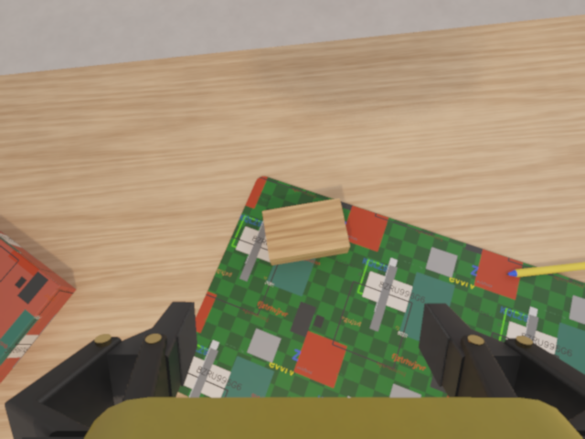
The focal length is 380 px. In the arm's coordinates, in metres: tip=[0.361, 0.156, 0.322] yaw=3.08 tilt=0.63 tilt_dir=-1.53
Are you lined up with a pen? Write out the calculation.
Pen: at (547, 270)
Going straight down, the gripper lands at: (311, 335)
Offset right in the picture ≈ 0.252 m
Offset up in the picture ≈ 0.067 m
Picture right, in the arm's axes = (cos(yaw), sin(yaw)) = (cos(3.08), sin(3.08)) = (-0.998, 0.062)
Picture up, in the arm's axes = (-sin(yaw), cos(yaw)) = (-0.062, -0.998)
Move = offset right * picture right + offset up * picture up = 0.252 * (-0.998, 0.062) + 0.067 * (-0.062, -0.998) = (-0.256, -0.051) m
New position = tip + move = (0.361, 0.156) + (-0.256, -0.051) = (0.105, 0.105) m
Distance to move = sqrt((-0.256)^2 + (-0.051)^2) = 0.261 m
Lined up (within 0.02 m)? 0.261 >= 0.02, so no
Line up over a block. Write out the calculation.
Block: at (305, 231)
Going straight down, the gripper lands at: (311, 335)
Offset right in the picture ≈ -0.005 m
Offset up in the picture ≈ 0.107 m
Picture right, in the arm's axes = (cos(yaw), sin(yaw)) = (cos(3.08), sin(3.08)) = (-0.998, 0.062)
Picture up, in the arm's axes = (-sin(yaw), cos(yaw)) = (-0.062, -0.998)
Move = offset right * picture right + offset up * picture up = -0.005 * (-0.998, 0.062) + 0.107 * (-0.062, -0.998) = (-0.002, -0.107) m
New position = tip + move = (0.361, 0.156) + (-0.002, -0.107) = (0.359, 0.049) m
Distance to move = sqrt((-0.002)^2 + (-0.107)^2) = 0.107 m
Lined up before the move (within 0.02 m)? 0.107 >= 0.02, so no
